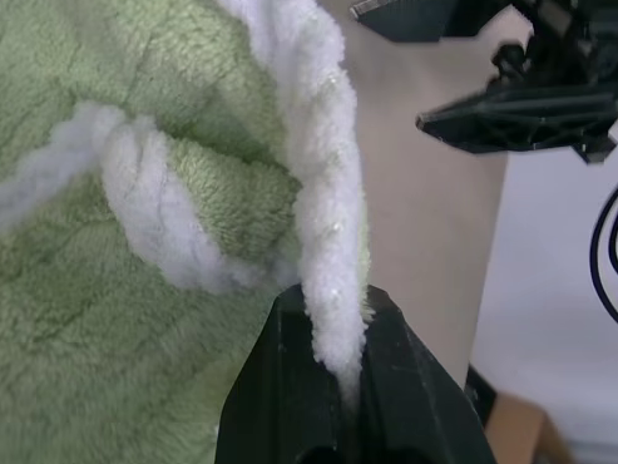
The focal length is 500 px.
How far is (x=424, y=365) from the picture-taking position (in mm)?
67

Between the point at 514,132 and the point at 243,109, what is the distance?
0.412 feet

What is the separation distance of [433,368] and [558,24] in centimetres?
18.8

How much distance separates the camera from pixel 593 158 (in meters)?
0.205

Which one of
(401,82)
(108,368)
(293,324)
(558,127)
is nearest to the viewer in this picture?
(293,324)

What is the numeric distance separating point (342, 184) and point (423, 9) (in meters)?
0.193

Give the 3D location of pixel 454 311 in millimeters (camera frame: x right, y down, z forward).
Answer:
(95, 53, 330)

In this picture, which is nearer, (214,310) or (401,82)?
(214,310)

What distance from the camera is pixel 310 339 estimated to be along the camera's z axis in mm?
66

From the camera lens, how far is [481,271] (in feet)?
1.189

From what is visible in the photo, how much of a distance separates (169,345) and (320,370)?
0.043 metres

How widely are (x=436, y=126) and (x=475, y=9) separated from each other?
9.7cm

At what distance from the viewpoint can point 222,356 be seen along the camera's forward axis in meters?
0.097

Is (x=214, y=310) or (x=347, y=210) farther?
(x=214, y=310)

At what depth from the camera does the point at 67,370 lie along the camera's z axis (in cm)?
8.7

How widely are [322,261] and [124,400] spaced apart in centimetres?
5.1

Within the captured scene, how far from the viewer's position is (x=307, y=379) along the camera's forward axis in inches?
2.44

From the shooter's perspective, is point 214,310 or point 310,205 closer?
point 310,205

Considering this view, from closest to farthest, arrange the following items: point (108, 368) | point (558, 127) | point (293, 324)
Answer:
point (293, 324)
point (108, 368)
point (558, 127)

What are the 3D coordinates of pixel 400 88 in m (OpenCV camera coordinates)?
(0.059, -0.094, 0.329)

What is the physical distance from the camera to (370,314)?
7.0cm

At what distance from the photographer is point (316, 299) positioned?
0.067m

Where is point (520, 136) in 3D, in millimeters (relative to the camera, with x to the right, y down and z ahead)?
(77, -35, 185)
